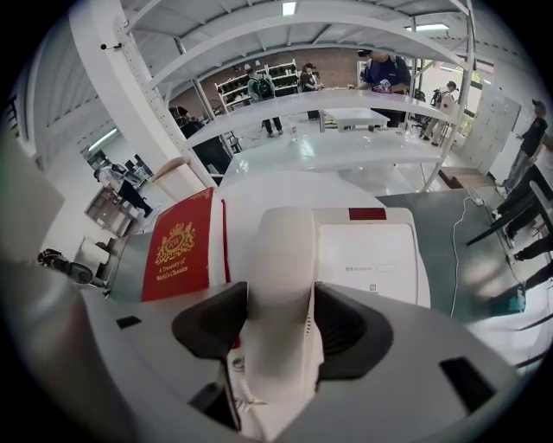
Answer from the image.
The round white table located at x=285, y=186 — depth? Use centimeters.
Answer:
26.5
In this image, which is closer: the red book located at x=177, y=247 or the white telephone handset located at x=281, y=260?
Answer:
white telephone handset
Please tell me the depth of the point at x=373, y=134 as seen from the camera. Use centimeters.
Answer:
92.2
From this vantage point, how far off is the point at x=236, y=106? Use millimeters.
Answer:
4097
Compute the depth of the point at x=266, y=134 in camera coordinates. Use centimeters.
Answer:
305.8
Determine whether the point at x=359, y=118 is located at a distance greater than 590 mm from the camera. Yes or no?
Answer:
Yes.
